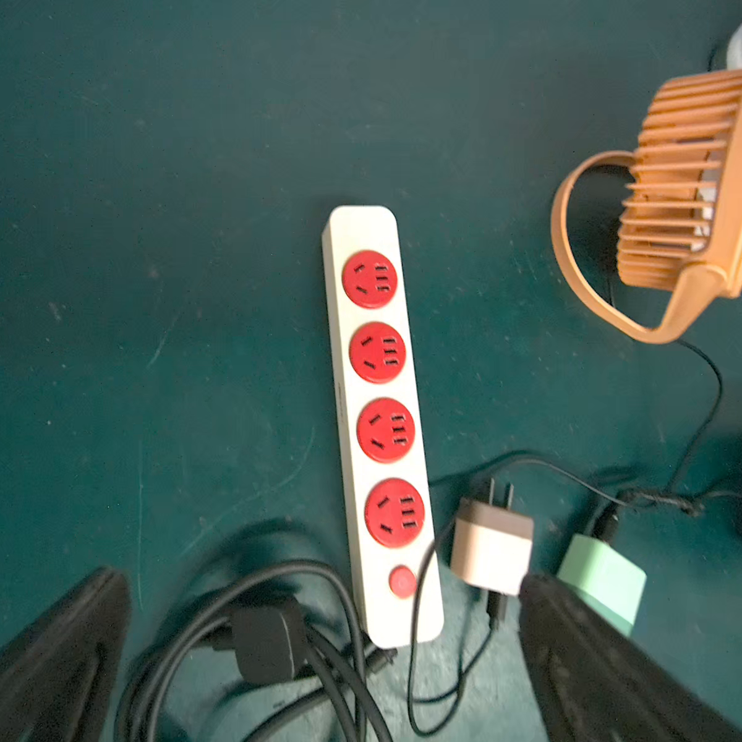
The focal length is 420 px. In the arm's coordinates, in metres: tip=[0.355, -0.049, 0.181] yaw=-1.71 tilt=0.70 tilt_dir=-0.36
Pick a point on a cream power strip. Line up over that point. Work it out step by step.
Cream power strip: at (386, 490)
Where the gripper would land: (279, 507)
Offset right in the picture ≈ 0.059 m
Offset up in the picture ≈ 0.010 m
Picture right, in the arm's axes = (cos(yaw), sin(yaw)) = (cos(-1.71), sin(-1.71)) = (-0.139, -0.990)
Picture up, in the arm's axes = (-sin(yaw), cos(yaw)) = (0.990, -0.139)
Move = offset right × picture right + offset up × picture up = 0.059 × (-0.139, -0.990) + 0.010 × (0.990, -0.139) = (0.002, -0.060) m
Target = tip + move = (0.355, -0.049) + (0.002, -0.060) = (0.357, -0.109) m
Distance to move = √(0.002² + (-0.060)²) = 0.060 m
Lined up to begin with (within 0.02 m)? 0.060 ≥ 0.02, so no
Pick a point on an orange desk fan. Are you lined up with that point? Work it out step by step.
Orange desk fan: at (703, 163)
Where the gripper would land: (279, 507)
Offset right in the picture ≈ 0.221 m
Offset up in the picture ≈ 0.173 m
Picture right, in the arm's axes = (cos(yaw), sin(yaw)) = (cos(-1.71), sin(-1.71)) = (-0.139, -0.990)
Picture up, in the arm's axes = (-sin(yaw), cos(yaw)) = (0.990, -0.139)
Move = offset right × picture right + offset up × picture up = 0.221 × (-0.139, -0.990) + 0.173 × (0.990, -0.139) = (0.141, -0.243) m
Target = tip + move = (0.355, -0.049) + (0.141, -0.243) = (0.496, -0.292) m
Distance to move = √(0.141² + (-0.243)²) = 0.281 m
Lined up (within 0.02 m)? 0.281 ≥ 0.02, so no
